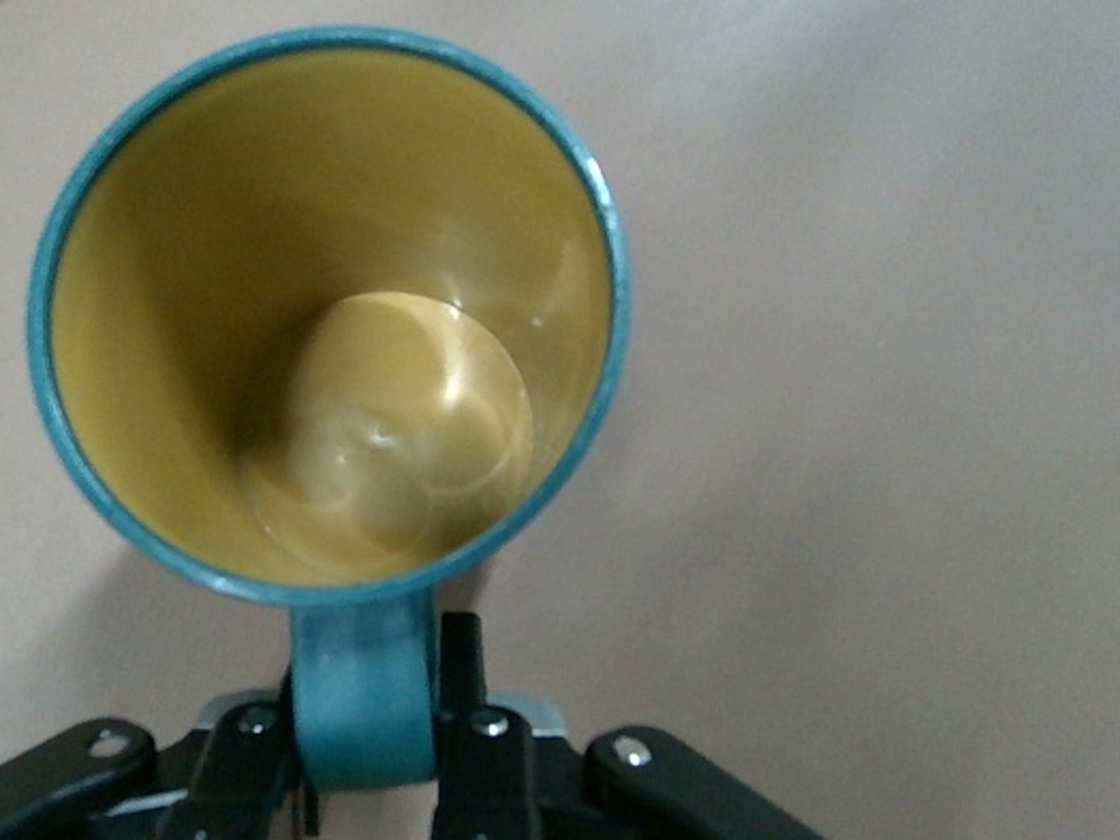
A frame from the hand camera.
For a two-finger grasp, how wide is the cup at (325,330)? No need to be exact. 7cm
Which is the more faraway one, the cup at (325,330) or the handle at (364,693)? the cup
